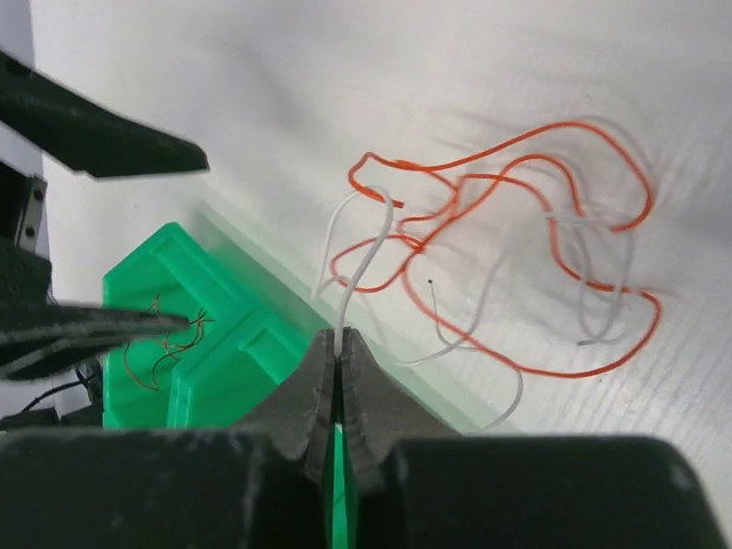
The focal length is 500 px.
pixel (590, 438) distance from viewpoint - 3.4cm
pixel (324, 37) distance from viewpoint - 27.1cm
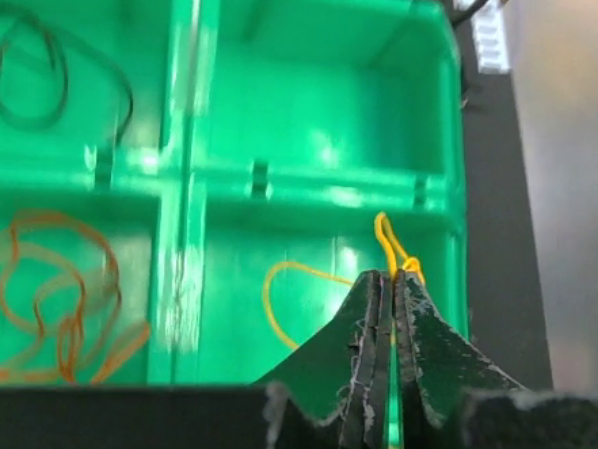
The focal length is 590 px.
pixel (138, 96) distance from viewpoint - 37.4cm
pixel (33, 208) distance from viewpoint - 32.8cm
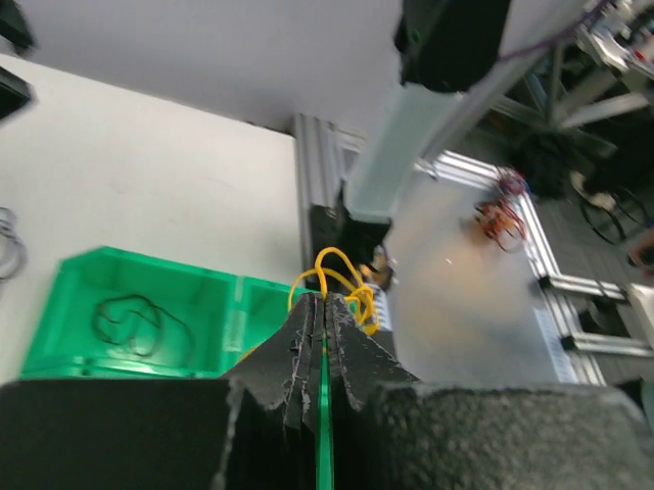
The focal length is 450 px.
pixel (71, 337) distance from viewpoint - 44.3cm
pixel (576, 186) distance from viewpoint - 324.7cm
